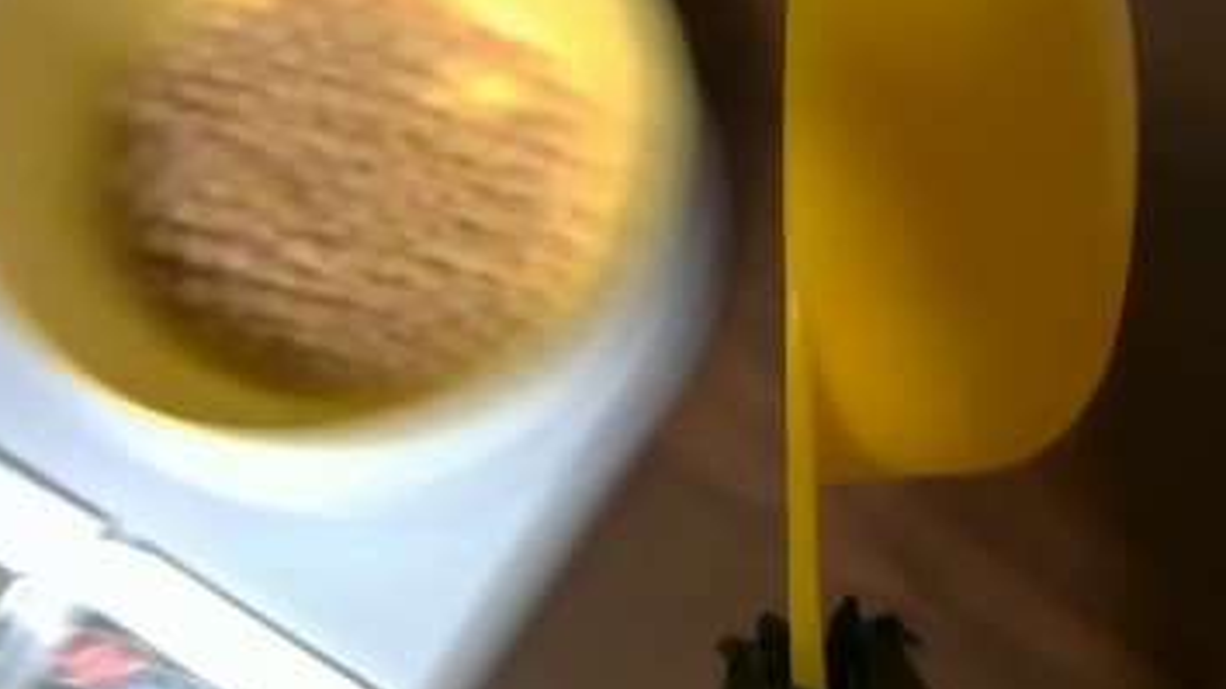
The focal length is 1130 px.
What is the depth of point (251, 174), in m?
0.22
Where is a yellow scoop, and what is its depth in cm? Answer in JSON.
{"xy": [957, 22], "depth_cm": 9.4}
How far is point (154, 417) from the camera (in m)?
0.17
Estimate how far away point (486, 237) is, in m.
0.23
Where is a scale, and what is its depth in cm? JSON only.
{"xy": [143, 628], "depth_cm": 22.7}
